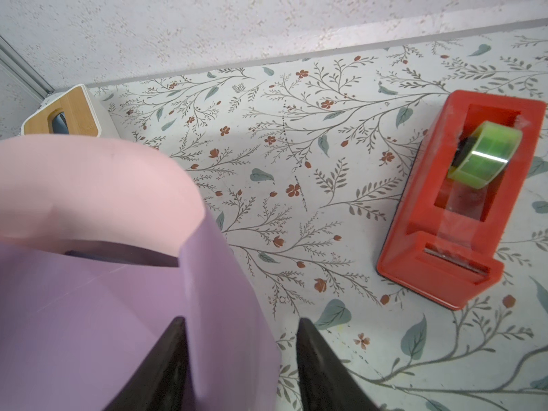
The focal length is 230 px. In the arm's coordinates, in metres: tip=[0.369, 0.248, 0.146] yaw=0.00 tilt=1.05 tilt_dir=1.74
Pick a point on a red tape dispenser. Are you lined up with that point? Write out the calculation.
Red tape dispenser: pixel (474, 157)
Spot straight below the gripper: (286, 345)
Offset right in the picture ≈ 0.150 m
Offset up in the picture ≈ 0.103 m
Picture right, in the arm's axes = (cos(yaw), sin(yaw)) = (cos(0.00), sin(0.00)) = (1.000, 0.000)
Picture up, in the arm's axes = (-sin(yaw), cos(yaw)) = (0.000, 1.000)
Move = offset right × picture right + offset up × picture up = 0.150 × (1.000, 0.000) + 0.103 × (0.000, 1.000) = (0.150, 0.103) m
Goal = tip + move = (0.369, 0.248) + (0.150, 0.103) = (0.519, 0.351) m
Distance to move = √(0.150² + 0.103²) = 0.182 m
Lined up (within 0.02 m)? 0.182 ≥ 0.02, so no
